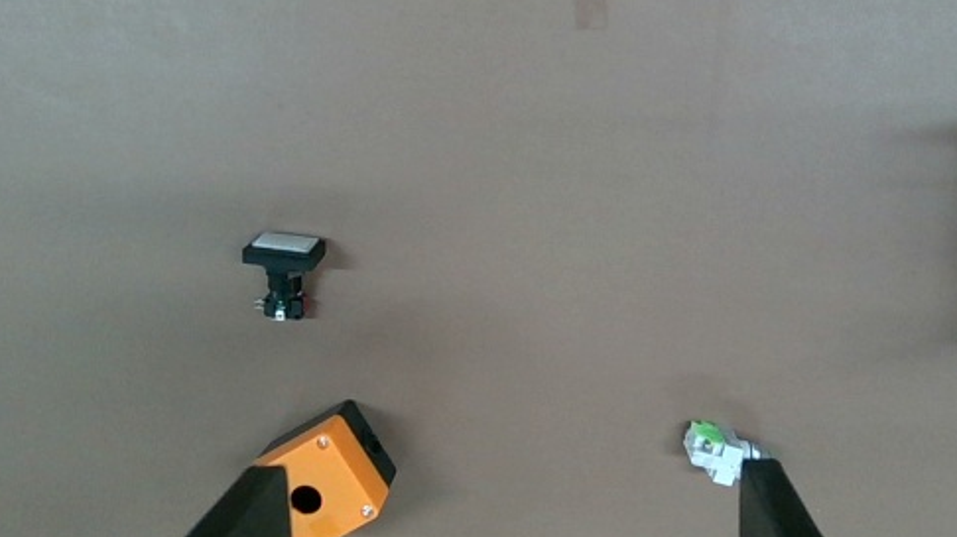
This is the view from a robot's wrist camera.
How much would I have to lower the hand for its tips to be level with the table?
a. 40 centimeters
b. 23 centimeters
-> a
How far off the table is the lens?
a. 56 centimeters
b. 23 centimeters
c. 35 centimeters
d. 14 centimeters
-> a
